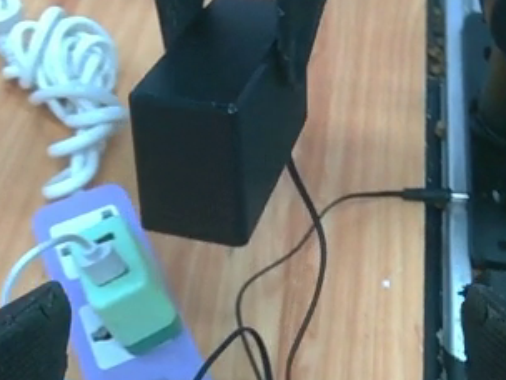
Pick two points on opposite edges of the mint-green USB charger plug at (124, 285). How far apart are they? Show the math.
True span ≈ 2.7 cm
Edges: (91, 304), (155, 268)
Apparent span = sqrt((155 - 91)^2 + (304 - 268)^2) = 73 px
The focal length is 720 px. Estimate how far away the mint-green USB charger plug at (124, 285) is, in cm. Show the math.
Depth = focal length * true span / apparent span = 720 * 2.7 / 73 = 26.6 cm
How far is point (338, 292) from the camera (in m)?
0.362
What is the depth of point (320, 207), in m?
0.395
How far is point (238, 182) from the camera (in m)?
0.186
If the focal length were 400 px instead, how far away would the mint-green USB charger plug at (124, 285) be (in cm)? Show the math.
Depth = focal length * true span / apparent span = 400 * 2.7 / 73 = 14.8 cm
